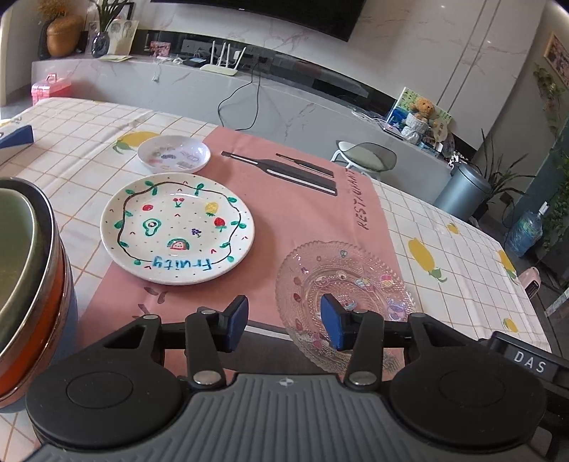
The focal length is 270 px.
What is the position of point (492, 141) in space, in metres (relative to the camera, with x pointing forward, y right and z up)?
(1.354, 1.459, 0.679)

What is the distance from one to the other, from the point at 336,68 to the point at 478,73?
95.1 centimetres

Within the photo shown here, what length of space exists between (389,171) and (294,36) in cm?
95.3

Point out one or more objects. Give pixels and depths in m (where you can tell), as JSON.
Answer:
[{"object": "long marble console", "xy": [249, 96], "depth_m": 1.210}, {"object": "gold vase", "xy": [62, 36]}, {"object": "pink placemat", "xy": [306, 220], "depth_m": 0.305}, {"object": "water jug", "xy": [526, 231]}, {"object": "teddy bear", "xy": [423, 108], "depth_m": 1.269}, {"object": "white router", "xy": [220, 63], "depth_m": 1.234}]

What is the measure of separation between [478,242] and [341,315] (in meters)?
0.529

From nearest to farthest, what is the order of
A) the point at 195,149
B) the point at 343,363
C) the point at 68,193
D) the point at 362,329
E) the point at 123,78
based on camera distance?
the point at 362,329
the point at 343,363
the point at 68,193
the point at 195,149
the point at 123,78

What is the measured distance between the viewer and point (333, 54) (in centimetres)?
122.0

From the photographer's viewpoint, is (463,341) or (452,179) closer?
(463,341)

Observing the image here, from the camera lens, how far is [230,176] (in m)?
0.319

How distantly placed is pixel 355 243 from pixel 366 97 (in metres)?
1.441

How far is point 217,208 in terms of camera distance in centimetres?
26.1

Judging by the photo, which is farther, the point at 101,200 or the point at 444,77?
the point at 444,77

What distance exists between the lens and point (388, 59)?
1.185m

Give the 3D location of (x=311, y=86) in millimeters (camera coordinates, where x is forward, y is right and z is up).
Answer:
(1378, 151, 886)

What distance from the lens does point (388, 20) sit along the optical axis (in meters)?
1.020

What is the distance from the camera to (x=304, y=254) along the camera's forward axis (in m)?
0.250

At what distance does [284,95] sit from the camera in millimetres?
1196

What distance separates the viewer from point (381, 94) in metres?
1.369
